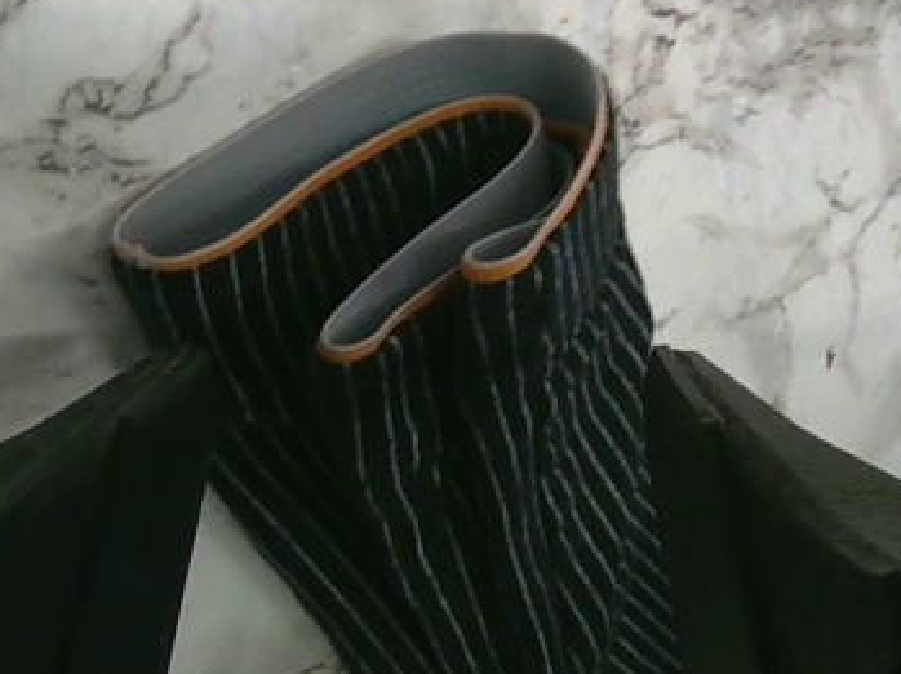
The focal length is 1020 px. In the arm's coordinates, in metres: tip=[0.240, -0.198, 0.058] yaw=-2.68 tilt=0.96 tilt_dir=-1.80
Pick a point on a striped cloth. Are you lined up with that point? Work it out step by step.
Striped cloth: pixel (440, 471)
Where the gripper would land, going straight down: (369, 352)
Gap right in the image: about 0.019 m
Gap up in the image: about -0.027 m
Image right, in the arm's axes = (cos(yaw), sin(yaw)) = (cos(-2.68), sin(-2.68)) = (-0.895, -0.445)
Image up, in the arm's axes = (-sin(yaw), cos(yaw)) = (0.445, -0.895)
Move = gap right * image right + gap up * image up = 0.019 * (-0.895, -0.445) + (-0.027) * (0.445, -0.895) = (-0.029, 0.016) m
Goal = tip + move = (0.240, -0.198) + (-0.029, 0.016) = (0.211, -0.182) m
Distance to move = sqrt((-0.029)^2 + 0.016^2) = 0.033 m
Lined up (within 0.02 m)? 0.033 >= 0.02, so no
